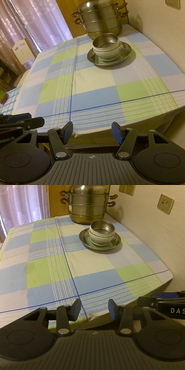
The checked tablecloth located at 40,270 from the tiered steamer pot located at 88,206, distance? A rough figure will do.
47 cm
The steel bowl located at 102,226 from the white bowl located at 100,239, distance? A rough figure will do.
10 cm
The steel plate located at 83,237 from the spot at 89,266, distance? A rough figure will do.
19 cm
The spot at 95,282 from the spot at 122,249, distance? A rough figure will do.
25 cm
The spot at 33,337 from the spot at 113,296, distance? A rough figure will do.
32 cm
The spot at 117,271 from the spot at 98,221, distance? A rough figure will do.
27 cm
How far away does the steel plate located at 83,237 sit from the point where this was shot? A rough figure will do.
52 cm
